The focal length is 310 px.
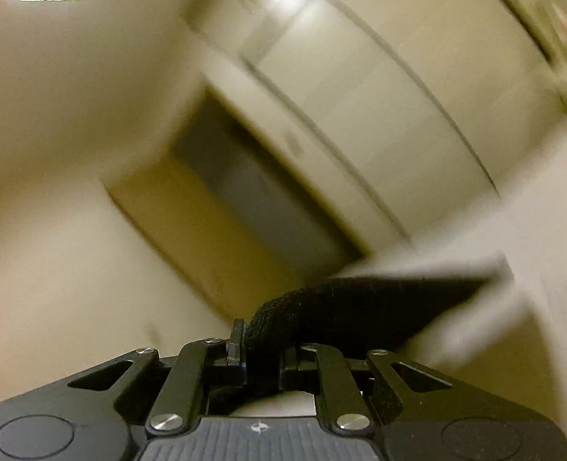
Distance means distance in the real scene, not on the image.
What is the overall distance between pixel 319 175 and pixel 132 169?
1631 mm

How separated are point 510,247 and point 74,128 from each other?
2803mm

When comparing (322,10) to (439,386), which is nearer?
(439,386)

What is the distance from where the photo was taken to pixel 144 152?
287.6 cm

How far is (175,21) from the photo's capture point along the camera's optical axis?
6.676 feet

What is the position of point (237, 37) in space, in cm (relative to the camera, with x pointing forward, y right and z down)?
(199.9, -31.5, -144.0)

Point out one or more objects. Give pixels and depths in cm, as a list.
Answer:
- dark doorway (255, 193): 358.8 cm

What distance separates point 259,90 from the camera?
7.154 ft

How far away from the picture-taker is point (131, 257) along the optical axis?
217.0 centimetres

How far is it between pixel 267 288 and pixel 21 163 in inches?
92.30

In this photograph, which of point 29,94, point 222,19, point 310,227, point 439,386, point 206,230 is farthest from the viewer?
point 310,227

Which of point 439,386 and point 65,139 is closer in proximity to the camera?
point 439,386

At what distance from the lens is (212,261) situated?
8.246 feet

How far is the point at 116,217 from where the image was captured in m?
2.264

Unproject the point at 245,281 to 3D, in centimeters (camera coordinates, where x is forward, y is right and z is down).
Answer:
(259.8, -32.1, 43.0)

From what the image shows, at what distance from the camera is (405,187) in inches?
85.43

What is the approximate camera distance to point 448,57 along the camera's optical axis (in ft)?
5.230

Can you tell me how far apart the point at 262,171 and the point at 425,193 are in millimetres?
1850
